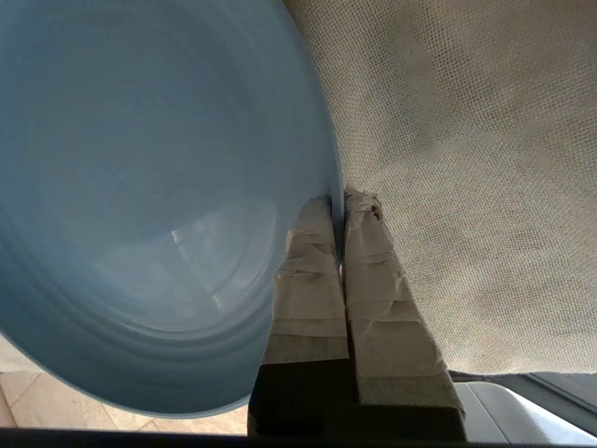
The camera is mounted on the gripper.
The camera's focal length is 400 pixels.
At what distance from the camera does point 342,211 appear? 4.8 inches.
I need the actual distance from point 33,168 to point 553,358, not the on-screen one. 9.0 inches.
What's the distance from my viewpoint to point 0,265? 7.7 inches.
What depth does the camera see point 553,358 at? 5.0 inches.
